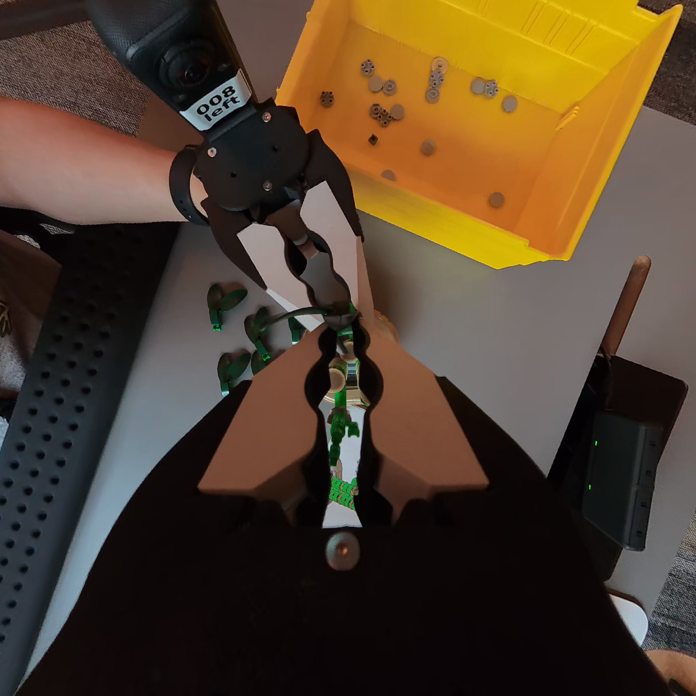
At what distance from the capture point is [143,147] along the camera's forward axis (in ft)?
0.863

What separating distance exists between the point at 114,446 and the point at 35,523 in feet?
0.358

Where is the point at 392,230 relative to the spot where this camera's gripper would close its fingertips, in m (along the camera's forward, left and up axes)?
(0.180, -0.052, 0.122)

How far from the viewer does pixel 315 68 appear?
294 mm

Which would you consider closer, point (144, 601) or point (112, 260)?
point (144, 601)

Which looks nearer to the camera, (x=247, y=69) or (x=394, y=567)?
(x=394, y=567)

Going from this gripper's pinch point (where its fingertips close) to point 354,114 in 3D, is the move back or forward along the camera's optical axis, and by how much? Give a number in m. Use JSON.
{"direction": "forward", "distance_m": 0.173}

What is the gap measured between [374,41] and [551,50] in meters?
0.179

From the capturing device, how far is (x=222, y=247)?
0.187m

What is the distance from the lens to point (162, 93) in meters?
0.133

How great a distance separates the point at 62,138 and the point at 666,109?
170.5 centimetres

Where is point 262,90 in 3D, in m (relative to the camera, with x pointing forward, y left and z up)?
(0.327, 0.096, 0.288)

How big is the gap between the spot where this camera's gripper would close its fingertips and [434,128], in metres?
0.306

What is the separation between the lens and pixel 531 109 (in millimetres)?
326

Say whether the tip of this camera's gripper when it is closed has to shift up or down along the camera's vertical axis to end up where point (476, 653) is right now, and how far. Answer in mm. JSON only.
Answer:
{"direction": "down", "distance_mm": 55}

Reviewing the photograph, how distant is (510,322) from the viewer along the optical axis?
33.8 centimetres

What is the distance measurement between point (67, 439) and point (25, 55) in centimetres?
156.3

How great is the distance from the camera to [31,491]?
1.074 feet

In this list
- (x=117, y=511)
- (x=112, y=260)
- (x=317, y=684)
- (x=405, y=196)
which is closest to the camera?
(x=317, y=684)

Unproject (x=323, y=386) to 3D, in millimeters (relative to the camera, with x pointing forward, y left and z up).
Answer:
(107, 9, -14)

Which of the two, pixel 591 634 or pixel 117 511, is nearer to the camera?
pixel 591 634

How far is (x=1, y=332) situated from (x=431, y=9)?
0.573 metres

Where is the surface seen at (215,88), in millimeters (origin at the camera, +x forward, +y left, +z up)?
(148, 67, 132)

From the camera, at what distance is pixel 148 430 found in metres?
0.340

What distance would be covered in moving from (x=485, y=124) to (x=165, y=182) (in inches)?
13.37

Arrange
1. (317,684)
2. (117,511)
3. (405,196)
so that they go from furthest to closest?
(117,511) → (405,196) → (317,684)

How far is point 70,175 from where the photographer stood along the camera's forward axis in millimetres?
272
